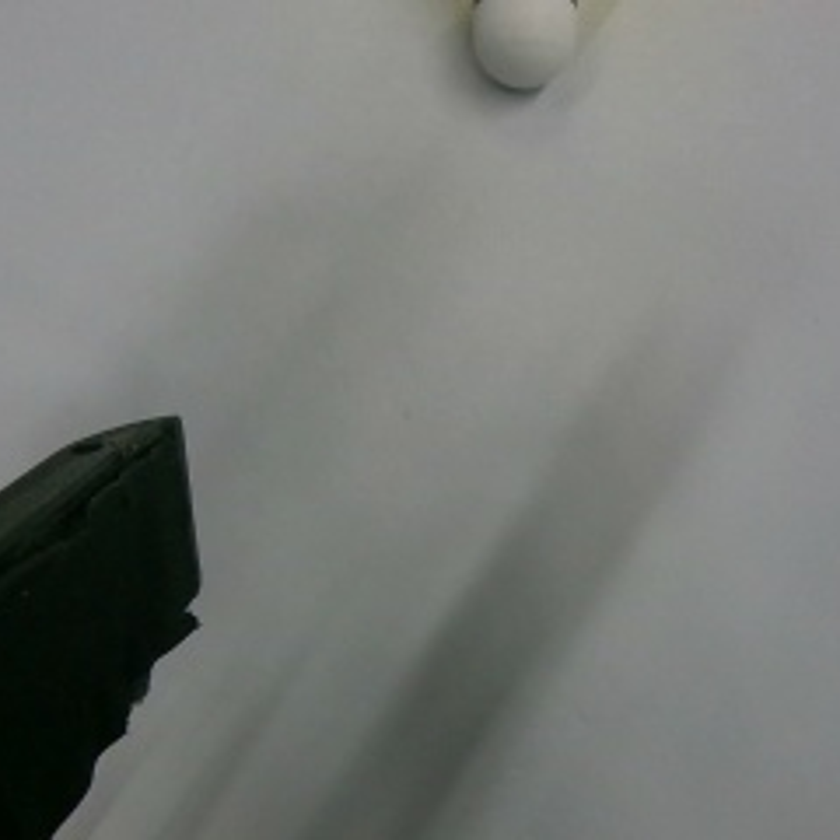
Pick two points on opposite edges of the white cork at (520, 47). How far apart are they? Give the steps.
Actual size ≈ 2.6 cm
Edge pixels: (470, 47), (575, 47)
Size in pixels = 575 − 470 = 105 px
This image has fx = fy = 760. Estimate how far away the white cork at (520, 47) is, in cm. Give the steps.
Depth = focal length × actual size / size in pixels = 760 × 2.6 / 105 = 18.8 cm
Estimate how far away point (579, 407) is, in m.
0.192
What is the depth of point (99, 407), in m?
0.179
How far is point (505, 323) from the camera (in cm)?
19.4
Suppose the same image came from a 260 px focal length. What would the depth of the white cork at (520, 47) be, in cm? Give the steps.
Depth = focal length × actual size / size in pixels = 260 × 2.6 / 105 = 6.4 cm
